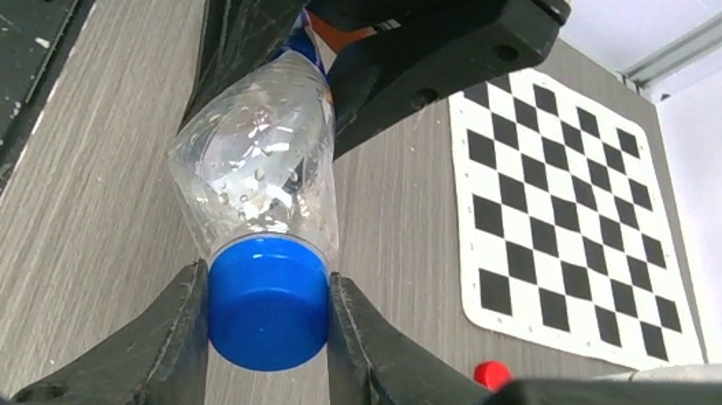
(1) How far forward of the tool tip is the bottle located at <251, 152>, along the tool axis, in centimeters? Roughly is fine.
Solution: roughly 4 cm
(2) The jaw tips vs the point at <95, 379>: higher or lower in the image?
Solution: higher
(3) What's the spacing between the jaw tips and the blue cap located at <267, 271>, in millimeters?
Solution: roughly 13 mm
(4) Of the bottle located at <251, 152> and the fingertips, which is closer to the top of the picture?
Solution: the bottle located at <251, 152>
